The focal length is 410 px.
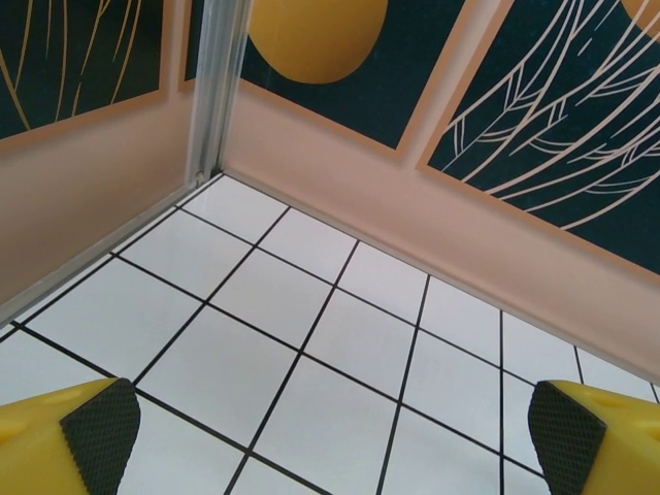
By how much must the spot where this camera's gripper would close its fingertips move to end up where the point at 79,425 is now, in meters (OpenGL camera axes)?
(-0.047, 0.002, 0.019)

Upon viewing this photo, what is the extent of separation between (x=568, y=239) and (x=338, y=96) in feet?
1.05

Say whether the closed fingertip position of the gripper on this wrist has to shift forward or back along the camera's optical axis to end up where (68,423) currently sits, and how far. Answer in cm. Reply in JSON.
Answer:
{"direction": "back", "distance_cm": 2.2}

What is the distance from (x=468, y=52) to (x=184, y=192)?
14.50 inches

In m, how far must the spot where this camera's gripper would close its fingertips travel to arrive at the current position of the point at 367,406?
0.28

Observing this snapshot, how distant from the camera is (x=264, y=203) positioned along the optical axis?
1.713ft

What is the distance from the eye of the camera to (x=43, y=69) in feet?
0.98

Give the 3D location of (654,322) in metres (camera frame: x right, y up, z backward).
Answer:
(0.400, -0.089, -0.494)

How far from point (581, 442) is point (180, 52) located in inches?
18.86

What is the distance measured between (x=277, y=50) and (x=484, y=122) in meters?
0.25

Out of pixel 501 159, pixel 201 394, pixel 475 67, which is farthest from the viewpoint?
pixel 501 159

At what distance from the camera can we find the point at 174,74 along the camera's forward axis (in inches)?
17.29

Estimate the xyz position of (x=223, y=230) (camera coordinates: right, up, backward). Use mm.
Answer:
(-119, 22, -462)

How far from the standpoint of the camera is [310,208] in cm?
54.9

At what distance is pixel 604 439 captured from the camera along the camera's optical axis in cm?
6.9

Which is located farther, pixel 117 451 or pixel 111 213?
pixel 111 213

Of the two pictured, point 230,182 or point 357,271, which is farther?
point 230,182

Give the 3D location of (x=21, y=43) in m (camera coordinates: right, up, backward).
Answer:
(-0.209, 0.140, -0.276)

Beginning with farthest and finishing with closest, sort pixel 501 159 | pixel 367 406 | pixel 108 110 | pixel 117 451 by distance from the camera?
pixel 501 159 → pixel 108 110 → pixel 367 406 → pixel 117 451

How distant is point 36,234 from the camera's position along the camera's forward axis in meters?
0.34

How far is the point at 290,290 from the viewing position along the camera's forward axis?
1.394 ft

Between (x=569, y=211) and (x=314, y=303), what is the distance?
1.014ft

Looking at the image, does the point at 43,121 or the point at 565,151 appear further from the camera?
the point at 565,151

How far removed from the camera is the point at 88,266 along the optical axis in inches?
14.49

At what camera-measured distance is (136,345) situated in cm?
32.6

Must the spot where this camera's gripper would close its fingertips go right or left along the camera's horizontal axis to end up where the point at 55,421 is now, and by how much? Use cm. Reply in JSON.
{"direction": "left", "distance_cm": 4.9}

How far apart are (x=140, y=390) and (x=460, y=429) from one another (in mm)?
271
